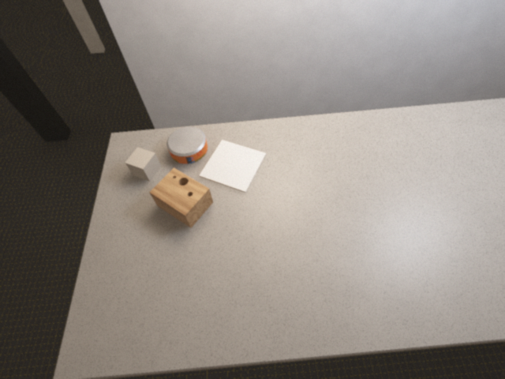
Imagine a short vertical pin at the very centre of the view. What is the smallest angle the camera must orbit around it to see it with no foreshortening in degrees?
57
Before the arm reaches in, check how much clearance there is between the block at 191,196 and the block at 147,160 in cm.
5.5
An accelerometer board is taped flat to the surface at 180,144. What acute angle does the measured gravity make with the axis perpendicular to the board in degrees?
0
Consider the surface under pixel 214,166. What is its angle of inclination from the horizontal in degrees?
0
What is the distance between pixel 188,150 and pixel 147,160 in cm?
8.5
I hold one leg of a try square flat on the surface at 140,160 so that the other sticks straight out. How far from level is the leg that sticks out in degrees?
90
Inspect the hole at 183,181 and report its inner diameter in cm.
1.9
